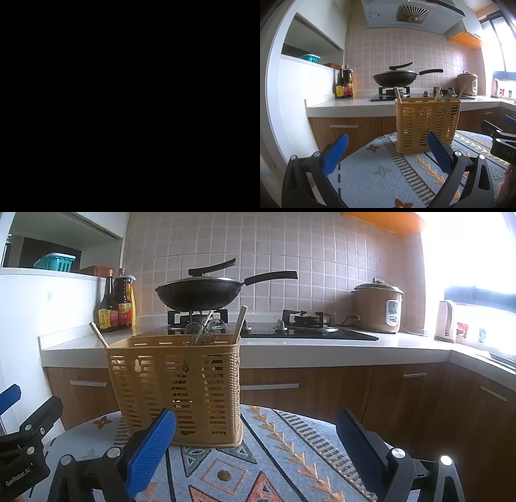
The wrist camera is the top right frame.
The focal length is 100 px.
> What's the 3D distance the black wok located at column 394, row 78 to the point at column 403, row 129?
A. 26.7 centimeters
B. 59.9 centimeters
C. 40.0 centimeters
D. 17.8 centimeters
C
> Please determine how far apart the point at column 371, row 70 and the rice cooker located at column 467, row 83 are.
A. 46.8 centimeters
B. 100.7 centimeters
B
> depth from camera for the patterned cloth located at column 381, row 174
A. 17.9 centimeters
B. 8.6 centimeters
A
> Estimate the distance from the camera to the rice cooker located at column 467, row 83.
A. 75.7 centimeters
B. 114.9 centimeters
A
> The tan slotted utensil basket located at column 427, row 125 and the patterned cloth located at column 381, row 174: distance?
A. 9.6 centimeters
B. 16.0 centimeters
B
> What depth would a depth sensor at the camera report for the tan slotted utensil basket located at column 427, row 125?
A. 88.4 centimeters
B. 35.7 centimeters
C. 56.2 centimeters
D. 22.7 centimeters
D
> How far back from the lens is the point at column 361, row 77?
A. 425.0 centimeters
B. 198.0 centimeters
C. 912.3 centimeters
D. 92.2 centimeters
D
